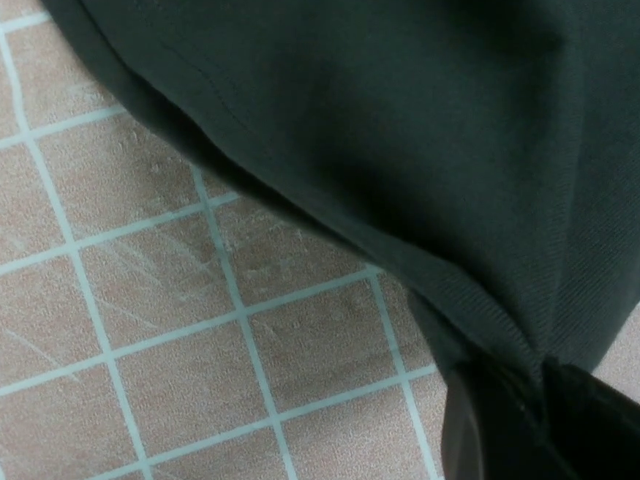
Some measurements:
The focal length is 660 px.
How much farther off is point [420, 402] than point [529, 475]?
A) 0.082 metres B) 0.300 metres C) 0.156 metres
C
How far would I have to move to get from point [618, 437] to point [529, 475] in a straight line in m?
0.017 metres.
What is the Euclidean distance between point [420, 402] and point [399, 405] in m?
0.008 metres.
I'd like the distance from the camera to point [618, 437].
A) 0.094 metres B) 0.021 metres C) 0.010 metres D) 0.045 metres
A
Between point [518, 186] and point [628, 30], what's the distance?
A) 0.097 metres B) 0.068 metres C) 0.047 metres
B
